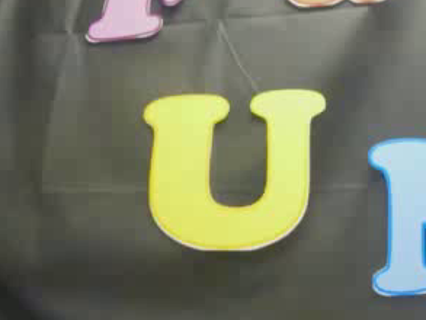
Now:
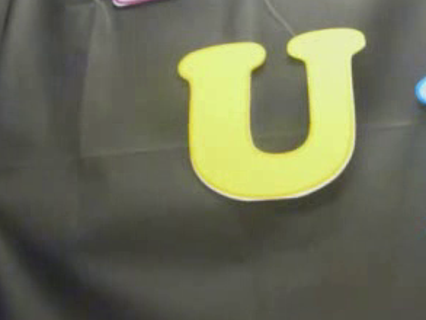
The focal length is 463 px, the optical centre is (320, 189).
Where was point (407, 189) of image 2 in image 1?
[354, 248]
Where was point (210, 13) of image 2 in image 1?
[179, 60]
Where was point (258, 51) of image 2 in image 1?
[222, 105]
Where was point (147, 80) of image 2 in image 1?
[112, 121]
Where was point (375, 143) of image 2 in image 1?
[327, 203]
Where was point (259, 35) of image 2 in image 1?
[225, 88]
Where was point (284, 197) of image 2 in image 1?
[236, 249]
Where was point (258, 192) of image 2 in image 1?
[212, 242]
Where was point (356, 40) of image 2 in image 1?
[317, 102]
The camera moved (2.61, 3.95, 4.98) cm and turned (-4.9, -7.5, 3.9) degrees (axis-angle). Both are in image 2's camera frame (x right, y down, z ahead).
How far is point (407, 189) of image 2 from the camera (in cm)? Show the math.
Same point in image 1: (354, 248)
Lens distortion: too large to triangulate
Estimated depth ≈ 76.5 cm
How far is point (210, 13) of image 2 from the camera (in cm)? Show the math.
Same point in image 1: (179, 60)
Lens distortion: too large to triangulate
Estimated depth ≈ 86.4 cm
